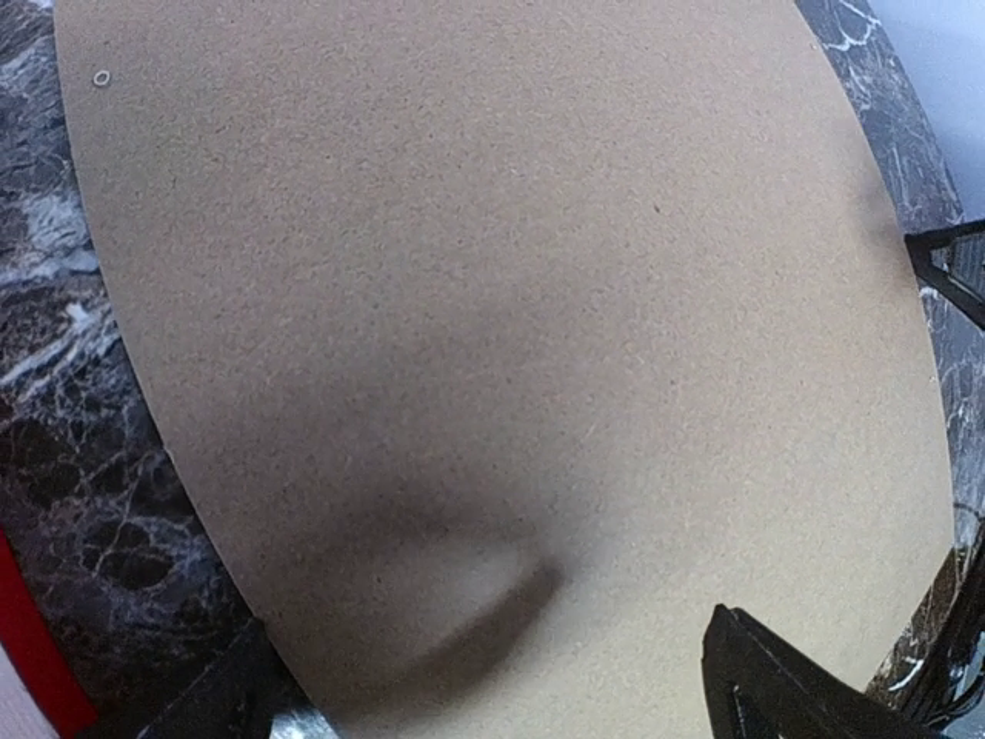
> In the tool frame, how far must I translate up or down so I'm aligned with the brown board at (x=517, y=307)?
51 millimeters up
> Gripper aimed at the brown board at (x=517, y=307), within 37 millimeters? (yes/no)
no
